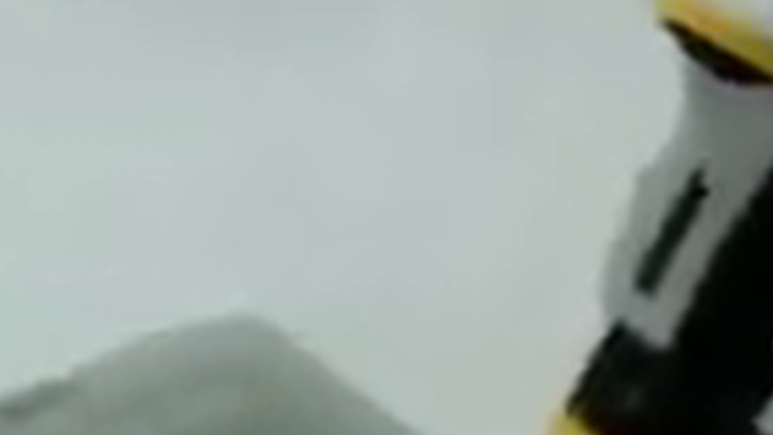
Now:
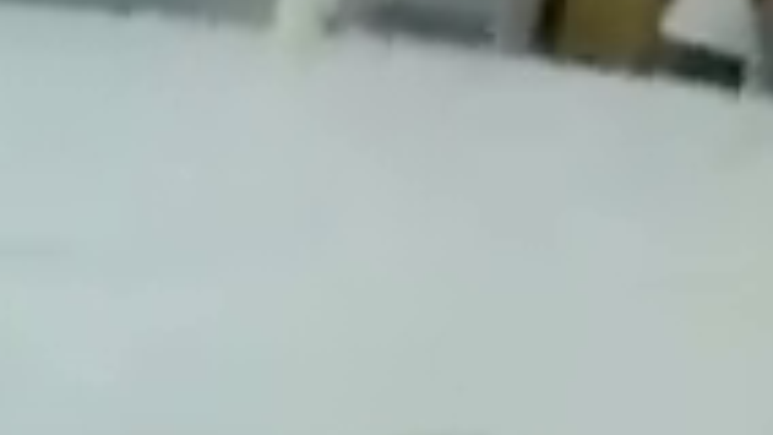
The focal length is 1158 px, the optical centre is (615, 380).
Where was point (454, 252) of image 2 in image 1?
[187, 126]
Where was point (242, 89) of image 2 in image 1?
out of view
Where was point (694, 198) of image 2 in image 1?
[433, 12]
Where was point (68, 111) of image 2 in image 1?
out of view
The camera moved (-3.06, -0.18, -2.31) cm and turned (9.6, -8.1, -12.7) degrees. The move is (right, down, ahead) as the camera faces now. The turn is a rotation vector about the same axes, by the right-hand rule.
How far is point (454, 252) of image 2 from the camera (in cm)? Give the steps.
In image 1: (187, 126)
Lens distortion: too large to triangulate
Depth by eye: about 66.2 cm
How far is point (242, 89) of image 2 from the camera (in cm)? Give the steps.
In image 1: out of view, so can't triangulate
Depth by eye: about 86.4 cm
